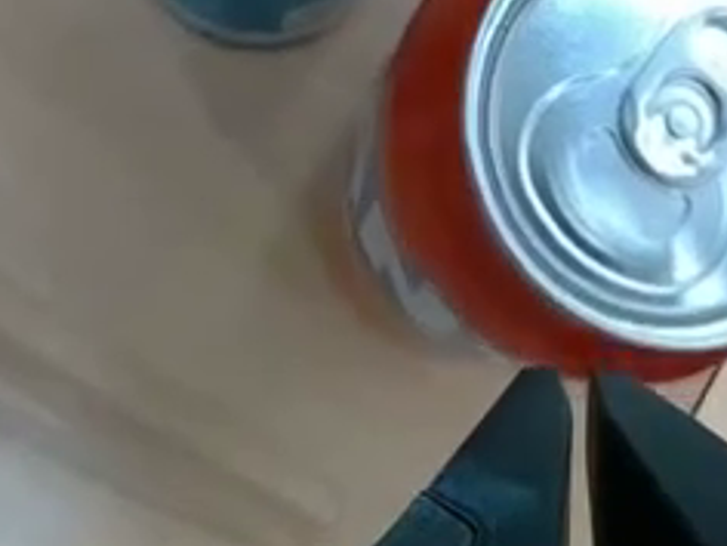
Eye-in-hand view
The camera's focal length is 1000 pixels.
The estimated depth of the point at (x=63, y=451) from the camera is 266 mm.
From where the picture was taken, the point at (x=167, y=442) is about 269 mm away.
The depth of the point at (x=44, y=393) is 266 mm.
The depth at the point at (x=275, y=180) is 230 mm.
The camera is separated from the point at (x=53, y=180) by 224 mm.
Along the camera's viewing axis, the point at (x=29, y=217) is 224 mm out.
